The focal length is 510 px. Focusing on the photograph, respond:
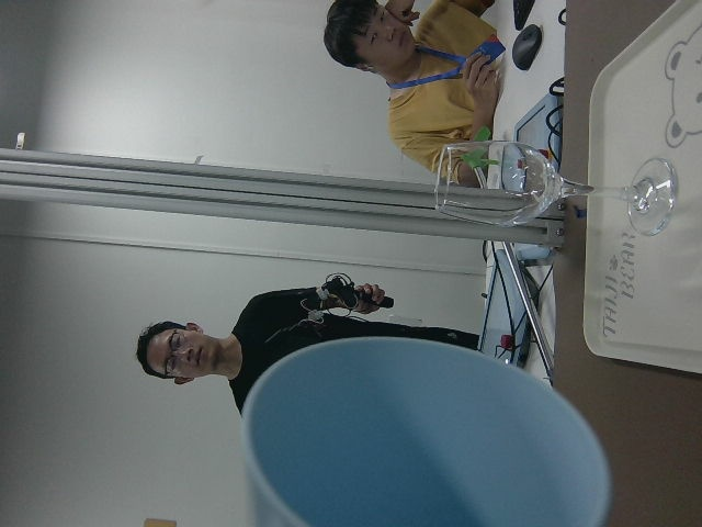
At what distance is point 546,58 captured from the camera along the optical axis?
102.2 cm

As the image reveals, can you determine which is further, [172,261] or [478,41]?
[172,261]

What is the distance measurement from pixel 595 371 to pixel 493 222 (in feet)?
0.729

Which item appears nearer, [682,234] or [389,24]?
[682,234]

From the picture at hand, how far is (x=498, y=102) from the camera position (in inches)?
53.51

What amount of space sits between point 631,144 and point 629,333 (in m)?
0.189

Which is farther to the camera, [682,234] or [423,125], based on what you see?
[423,125]

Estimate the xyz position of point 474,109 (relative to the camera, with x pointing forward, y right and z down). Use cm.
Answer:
(142.4, 34.3, -43.8)

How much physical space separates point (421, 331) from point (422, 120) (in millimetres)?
678

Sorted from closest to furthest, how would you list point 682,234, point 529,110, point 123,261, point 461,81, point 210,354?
point 682,234 → point 529,110 → point 461,81 → point 210,354 → point 123,261

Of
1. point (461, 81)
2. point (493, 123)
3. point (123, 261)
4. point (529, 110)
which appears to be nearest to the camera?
point (529, 110)

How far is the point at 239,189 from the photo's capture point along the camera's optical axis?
2.091ft

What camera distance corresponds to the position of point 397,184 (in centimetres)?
64.3

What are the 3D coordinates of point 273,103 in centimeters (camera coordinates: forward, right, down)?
(264.9, -40.4, -84.4)

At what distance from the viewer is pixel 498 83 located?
1.349m

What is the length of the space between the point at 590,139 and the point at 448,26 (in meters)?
1.097

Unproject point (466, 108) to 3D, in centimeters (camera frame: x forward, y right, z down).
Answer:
(150.3, 33.9, -46.6)

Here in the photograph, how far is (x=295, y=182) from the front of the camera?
2.110ft

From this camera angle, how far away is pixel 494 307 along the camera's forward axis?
3.780ft

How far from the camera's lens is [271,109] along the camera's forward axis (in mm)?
2644

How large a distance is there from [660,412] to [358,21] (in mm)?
1357

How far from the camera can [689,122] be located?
42.5 cm

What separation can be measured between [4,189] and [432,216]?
52.5 centimetres
